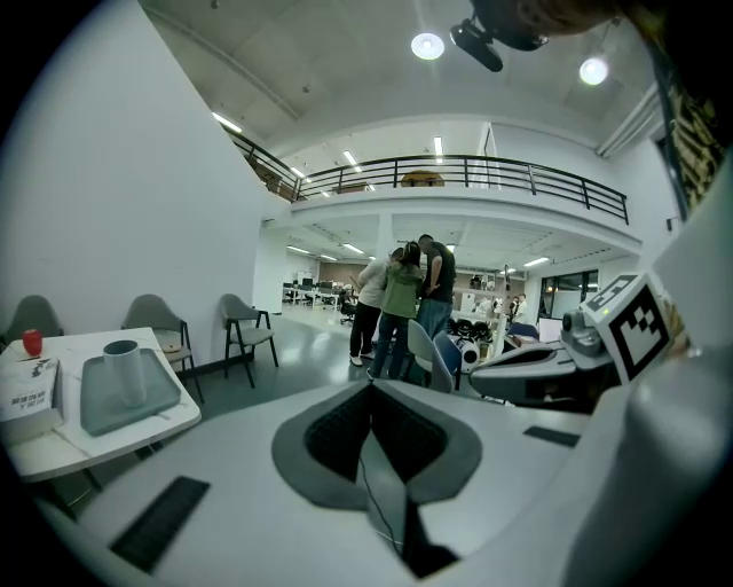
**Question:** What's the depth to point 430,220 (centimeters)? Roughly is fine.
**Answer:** 308 centimeters.

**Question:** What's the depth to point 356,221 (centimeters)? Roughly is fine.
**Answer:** 380 centimeters.

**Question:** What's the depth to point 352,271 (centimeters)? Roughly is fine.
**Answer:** 619 centimeters.

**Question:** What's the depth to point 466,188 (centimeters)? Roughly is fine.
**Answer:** 242 centimeters.

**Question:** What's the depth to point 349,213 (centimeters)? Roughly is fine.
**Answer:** 335 centimeters.

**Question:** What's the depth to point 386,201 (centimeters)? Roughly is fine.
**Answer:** 302 centimeters.

